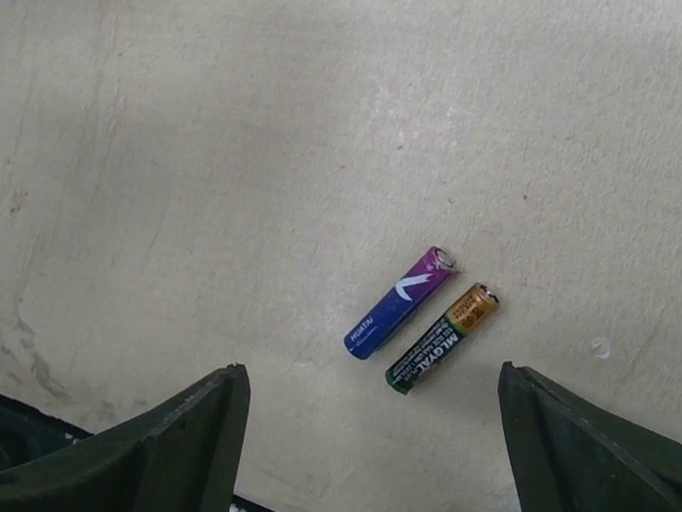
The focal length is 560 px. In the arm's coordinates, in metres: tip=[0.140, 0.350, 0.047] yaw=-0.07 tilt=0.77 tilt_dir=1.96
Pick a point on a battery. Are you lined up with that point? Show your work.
Battery: pixel (429, 272)
Going straight down, the gripper lands at: (408, 354)
Error right in the image ≈ 0.007 m
Error up in the image ≈ 0.027 m
Image right, in the arm's axes = (cos(yaw), sin(yaw)) = (cos(-0.07), sin(-0.07)) = (0.998, -0.070)
Image up, in the arm's axes = (-sin(yaw), cos(yaw)) = (0.070, 0.998)
Move = error right × image right + error up × image up = 0.007 × (0.998, -0.070) + 0.027 × (0.070, 0.998) = (0.009, 0.026) m
New position = tip + move = (0.140, 0.350) + (0.009, 0.026) = (0.149, 0.376) m
Length of the move = √(0.009² + 0.026²) = 0.028 m
Lined up (within 0.02 m)? 0.028 ≥ 0.02, so no
